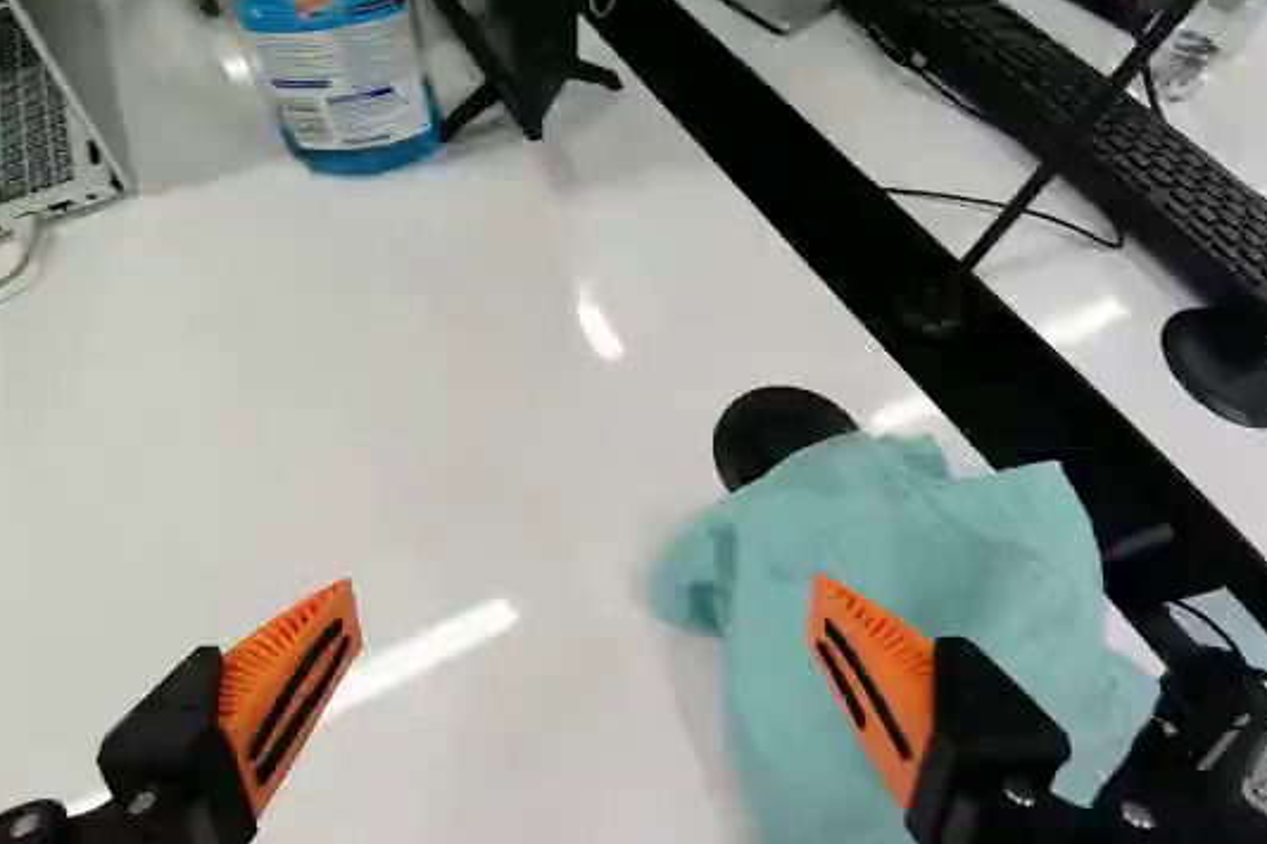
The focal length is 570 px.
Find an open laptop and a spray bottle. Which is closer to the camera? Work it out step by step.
Open laptop: at (15, 117), depth ~ 41.3 cm
Spray bottle: at (341, 53), depth ~ 33.5 cm
Comparison: 33.5 < 41.3
Closer: spray bottle
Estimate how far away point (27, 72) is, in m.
0.434
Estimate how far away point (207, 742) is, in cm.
11.3
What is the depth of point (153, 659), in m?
0.266
